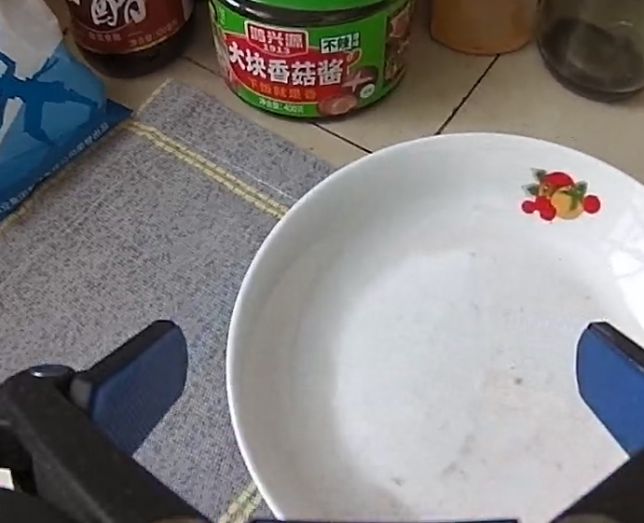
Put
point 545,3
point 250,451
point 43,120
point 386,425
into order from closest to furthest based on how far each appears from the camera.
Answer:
1. point 250,451
2. point 386,425
3. point 43,120
4. point 545,3

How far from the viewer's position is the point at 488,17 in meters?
0.320

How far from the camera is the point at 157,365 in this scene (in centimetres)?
13.6

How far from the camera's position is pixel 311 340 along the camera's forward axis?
0.836 feet

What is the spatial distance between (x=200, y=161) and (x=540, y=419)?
0.178 metres

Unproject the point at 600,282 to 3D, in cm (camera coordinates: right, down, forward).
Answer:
(10.8, 1.0, 25.6)

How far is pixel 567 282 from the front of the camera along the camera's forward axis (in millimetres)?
260

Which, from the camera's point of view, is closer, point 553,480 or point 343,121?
point 553,480

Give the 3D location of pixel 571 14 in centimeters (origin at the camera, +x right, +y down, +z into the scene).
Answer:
(11.4, -11.1, 28.9)

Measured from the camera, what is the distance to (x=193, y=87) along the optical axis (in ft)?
1.062

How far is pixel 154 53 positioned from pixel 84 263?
0.113m

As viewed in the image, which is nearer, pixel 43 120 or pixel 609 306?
pixel 609 306

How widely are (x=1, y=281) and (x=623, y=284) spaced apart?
25.3 centimetres

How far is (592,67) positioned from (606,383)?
0.220m

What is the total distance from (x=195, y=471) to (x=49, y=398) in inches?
6.03

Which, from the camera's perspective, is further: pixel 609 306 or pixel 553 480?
pixel 609 306

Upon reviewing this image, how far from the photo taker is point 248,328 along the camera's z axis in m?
0.232

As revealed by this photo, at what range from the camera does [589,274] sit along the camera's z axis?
0.847 ft

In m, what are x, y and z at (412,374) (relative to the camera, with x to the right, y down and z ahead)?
(0.032, 0.041, 0.250)

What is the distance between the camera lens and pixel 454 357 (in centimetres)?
25.2

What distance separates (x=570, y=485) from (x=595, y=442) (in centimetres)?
1.9

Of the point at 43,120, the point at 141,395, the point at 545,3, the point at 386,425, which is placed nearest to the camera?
the point at 141,395

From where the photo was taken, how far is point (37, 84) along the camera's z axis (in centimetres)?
27.6
